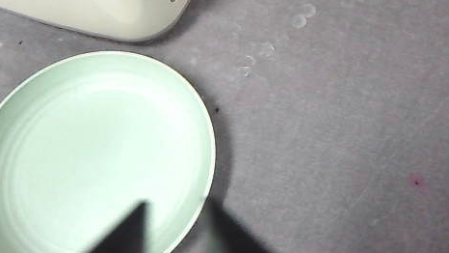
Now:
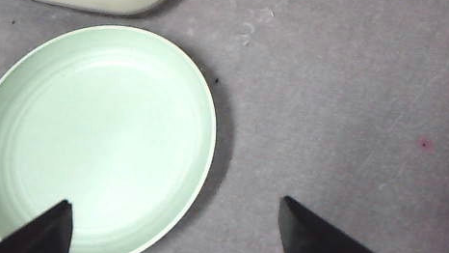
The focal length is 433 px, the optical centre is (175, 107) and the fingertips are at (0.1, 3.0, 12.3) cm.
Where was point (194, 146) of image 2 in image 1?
[192, 172]
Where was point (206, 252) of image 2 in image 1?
out of view
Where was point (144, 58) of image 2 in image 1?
[147, 84]
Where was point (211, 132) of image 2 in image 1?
[210, 160]
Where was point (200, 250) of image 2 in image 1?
out of view
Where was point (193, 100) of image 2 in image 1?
[193, 128]
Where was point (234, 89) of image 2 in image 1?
[234, 119]
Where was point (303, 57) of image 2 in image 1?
[301, 91]
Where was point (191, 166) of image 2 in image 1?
[189, 192]
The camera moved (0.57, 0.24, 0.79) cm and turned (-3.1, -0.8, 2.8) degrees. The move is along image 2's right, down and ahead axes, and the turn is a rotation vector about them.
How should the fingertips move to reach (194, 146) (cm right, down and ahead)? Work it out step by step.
Same point in image 1: (192, 172)
Lens distortion: small
With the camera's turn undone = (192, 172) rotated by (3.1, 0.8, -2.8) degrees = (200, 147)
Disparity in x = 200 − 194 = 6 px, too small to triangulate
Estimated depth ≈ 33.3 cm
Right of the camera = (x − centre x) × depth ÷ focal length = (194 − 175) × 33.3 ÷ 433 = 1.5 cm
Down from the camera = (y − centre y) × depth ÷ focal length = (146 − 107) × 33.3 ÷ 433 = 3.0 cm
Offset = (right, down, depth) − fingertips = (1.5, 3.0, 33.3) − (0.1, 3.0, 12.3) = (1.4, 0.0, 21.0) cm
Between the fingers? no
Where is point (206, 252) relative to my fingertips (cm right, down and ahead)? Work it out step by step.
Same point in image 1: out of view, so can't triangulate
Estimated depth ≈ 30.8 cm
Right of the camera = (x − centre x) × depth ÷ focal length = (206 − 175) × 30.8 ÷ 433 = 2.2 cm
Down from the camera = (y − centre y) × depth ÷ focal length = (252 − 107) × 30.8 ÷ 433 = 10.3 cm
Offset = (right, down, depth) − fingertips = (2.2, 10.3, 30.8) − (0.1, 3.0, 12.3) = (2.1, 7.3, 18.5) cm
Between the fingers? no
